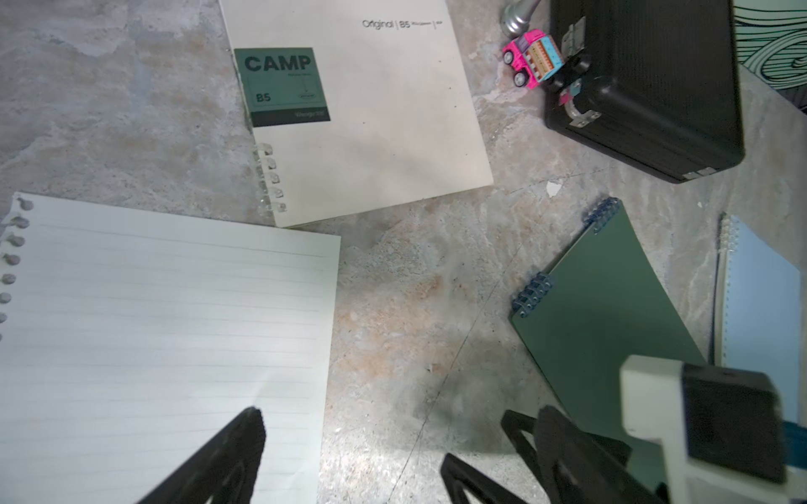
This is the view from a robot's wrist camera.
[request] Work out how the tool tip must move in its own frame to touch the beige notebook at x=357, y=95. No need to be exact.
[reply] 0.03 metres to the left, 0.09 metres up and 0.20 metres forward
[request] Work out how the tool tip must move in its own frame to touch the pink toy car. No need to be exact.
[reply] 0.12 metres to the right, 0.13 metres up and 0.25 metres forward
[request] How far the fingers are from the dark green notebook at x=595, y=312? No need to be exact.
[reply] 0.28 metres
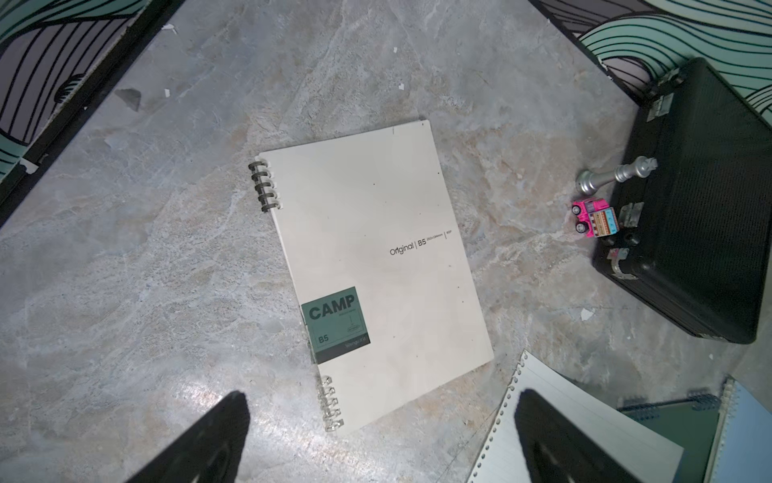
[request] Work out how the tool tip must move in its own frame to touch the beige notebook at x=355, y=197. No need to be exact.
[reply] 0.03 metres to the left, 0.00 metres up and 0.22 metres forward
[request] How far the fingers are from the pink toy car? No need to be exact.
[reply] 0.37 metres
